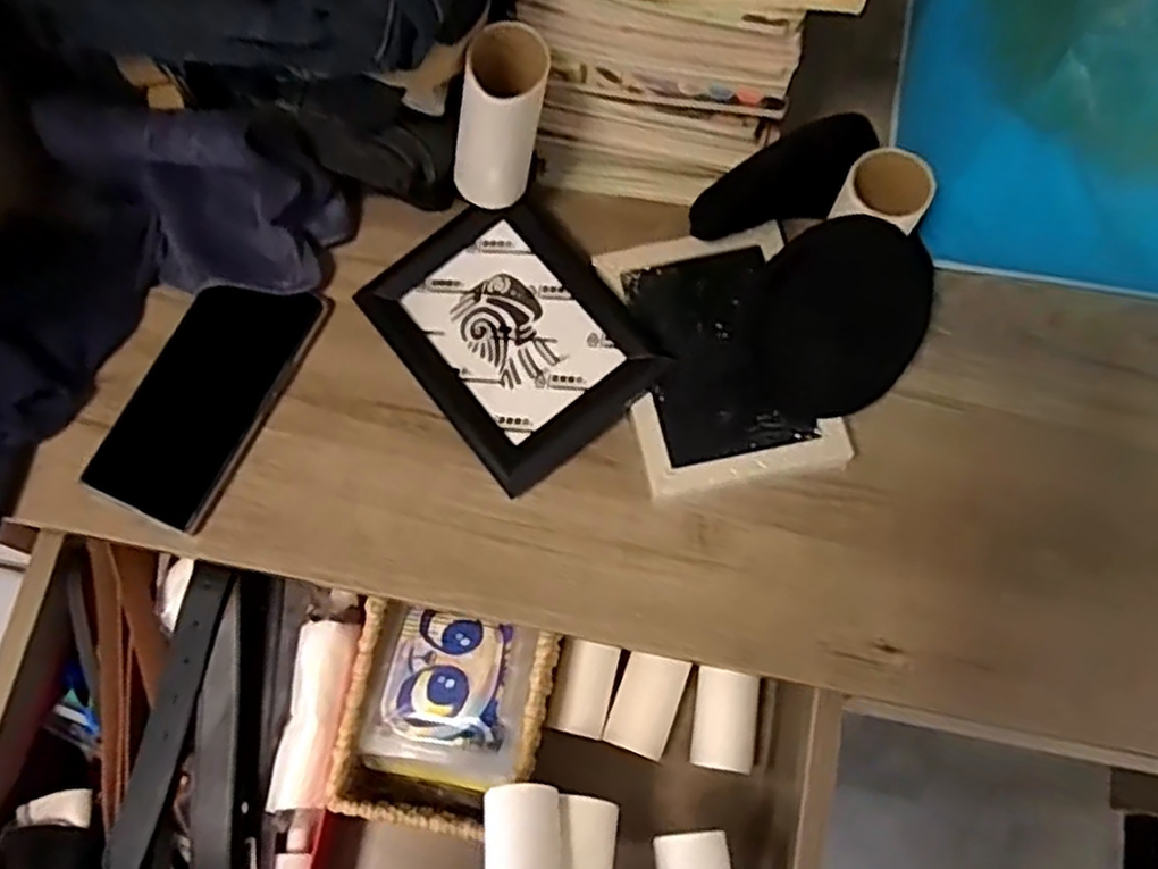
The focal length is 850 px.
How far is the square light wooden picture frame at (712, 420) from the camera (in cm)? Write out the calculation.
Edge pixels: (690, 236), (746, 482)
Physical size across the view ≈ 15.1 cm
Apparent size = √((746 − 690)² + (482 − 236)²) = 252 px
Depth = focal length × physical size ÷ apparent size = 850 × 15.1 ÷ 252 = 50.9 cm
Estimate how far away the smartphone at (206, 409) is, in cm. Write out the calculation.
Edge pixels: (269, 293), (136, 513)
Physical size across the view ≈ 15.3 cm
Apparent size = √((269 − 136)² + (513 − 293)²) = 257 px
Depth = focal length × physical size ÷ apparent size = 850 × 15.3 ÷ 257 = 50.6 cm
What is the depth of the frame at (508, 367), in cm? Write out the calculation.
Edge pixels: (432, 234), (597, 439)
Physical size across the view ≈ 15.8 cm
Apparent size = √((597 − 432)² + (439 − 234)²) = 263 px
Depth = focal length × physical size ÷ apparent size = 850 × 15.8 ÷ 263 = 51.1 cm
